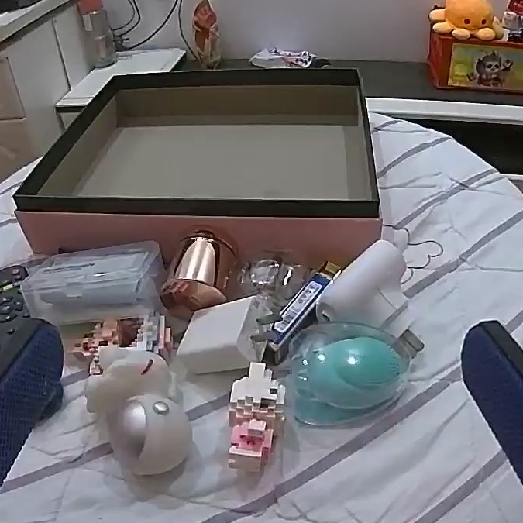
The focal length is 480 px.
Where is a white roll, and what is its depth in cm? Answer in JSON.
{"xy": [365, 294], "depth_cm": 27.0}
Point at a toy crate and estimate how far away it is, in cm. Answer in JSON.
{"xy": [498, 66], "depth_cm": 121.3}
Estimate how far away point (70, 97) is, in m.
1.35
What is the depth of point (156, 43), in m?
1.56
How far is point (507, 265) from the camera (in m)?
0.32
